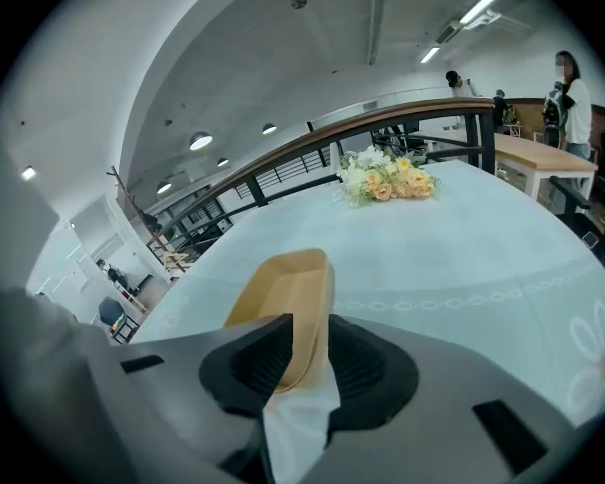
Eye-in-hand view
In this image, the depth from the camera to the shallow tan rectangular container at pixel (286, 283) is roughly 197 mm.
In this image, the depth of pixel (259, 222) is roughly 579 mm.
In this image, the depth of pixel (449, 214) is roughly 202 mm.
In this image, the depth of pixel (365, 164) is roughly 358 mm.
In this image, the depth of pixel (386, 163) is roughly 298 mm.
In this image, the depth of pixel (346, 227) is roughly 306 mm.
